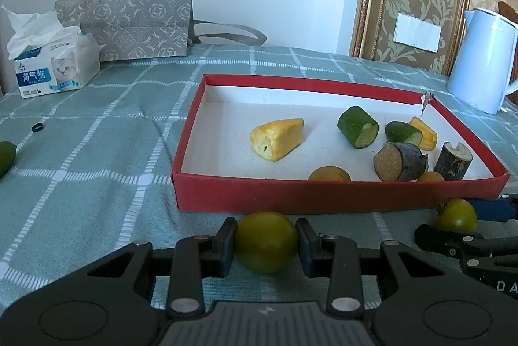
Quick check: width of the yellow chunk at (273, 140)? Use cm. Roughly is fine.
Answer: 3
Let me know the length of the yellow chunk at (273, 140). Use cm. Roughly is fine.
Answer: 5
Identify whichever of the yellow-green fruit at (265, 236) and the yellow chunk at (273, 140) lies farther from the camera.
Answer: yellow chunk
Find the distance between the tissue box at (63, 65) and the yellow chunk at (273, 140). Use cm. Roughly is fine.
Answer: 34
